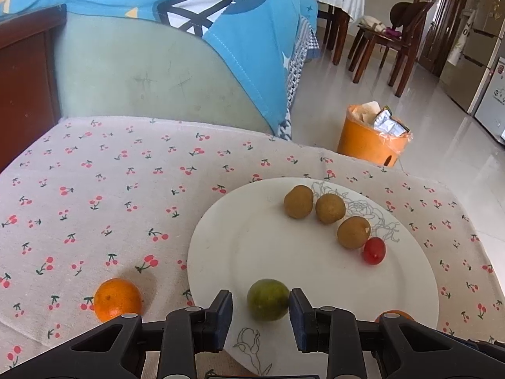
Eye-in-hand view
1. Does the brown fruit at (298, 201) surpass 1.9 inches in width? (Y/N)
N.
2. What's the camera depth reading for the brown fruit at (298, 201)? Reply in plain English.
Maybe 9.8 inches.
3. How far apart, point to point, are the brown fruit at (298, 201) and the orange waste bin at (359, 141)? Reply in plain English.
Close to 21.7 inches.
